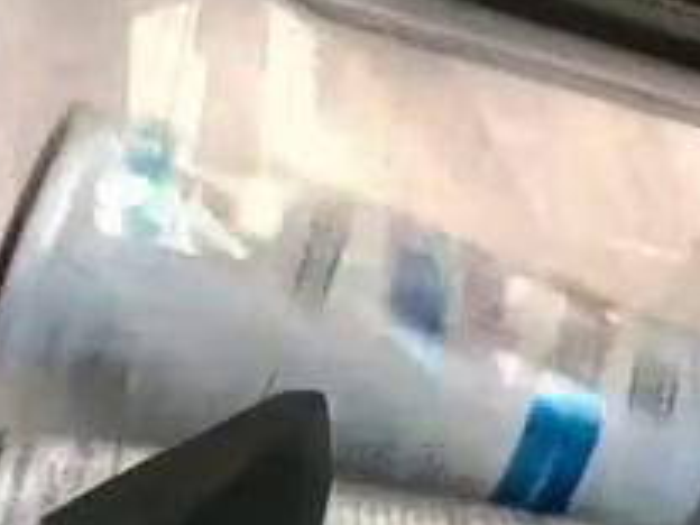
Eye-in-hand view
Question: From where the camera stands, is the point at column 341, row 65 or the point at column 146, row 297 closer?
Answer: The point at column 146, row 297, it seems.

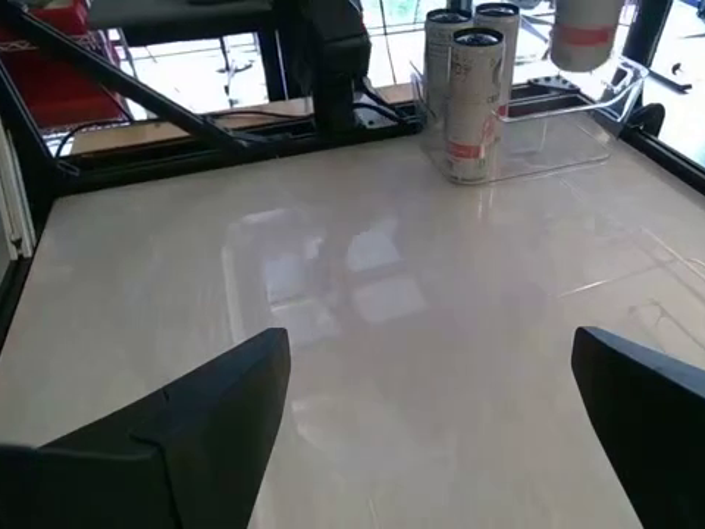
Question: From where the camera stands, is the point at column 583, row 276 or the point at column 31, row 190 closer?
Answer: The point at column 583, row 276, it seems.

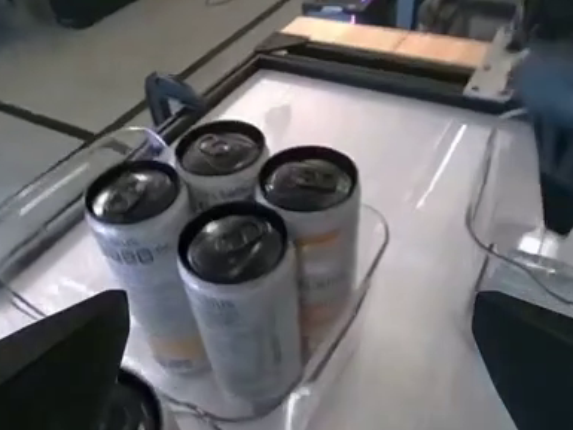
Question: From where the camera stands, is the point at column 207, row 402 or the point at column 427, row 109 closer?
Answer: The point at column 207, row 402, it seems.

